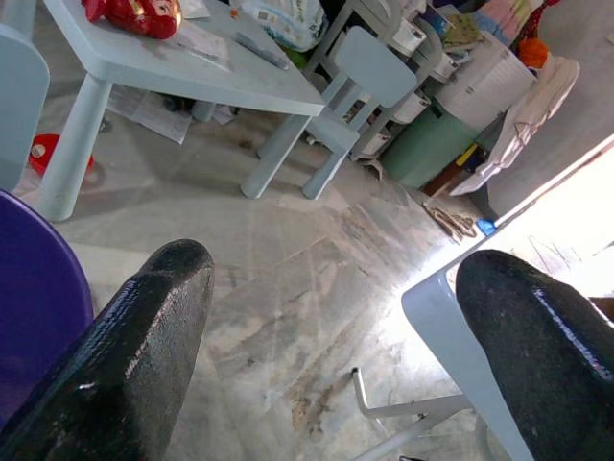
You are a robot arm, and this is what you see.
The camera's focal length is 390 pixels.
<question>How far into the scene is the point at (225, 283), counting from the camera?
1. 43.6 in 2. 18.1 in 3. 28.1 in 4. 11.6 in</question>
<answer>1</answer>
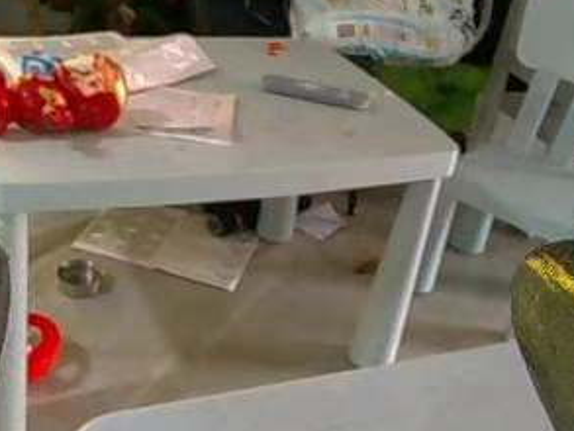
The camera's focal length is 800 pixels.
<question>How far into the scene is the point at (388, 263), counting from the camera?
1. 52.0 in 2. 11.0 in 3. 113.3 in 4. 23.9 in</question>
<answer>1</answer>
